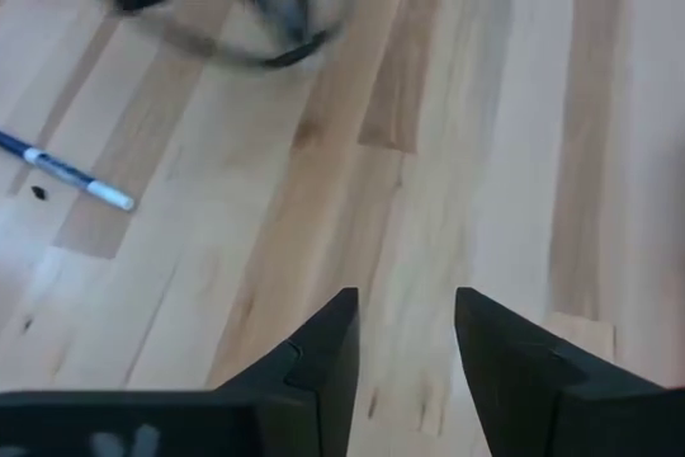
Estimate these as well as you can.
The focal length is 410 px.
1. What's the straight-line gap from fingertip to the blue marker? Answer in a sentence.
From the fingertips, the distance to the blue marker comes to 306 mm.
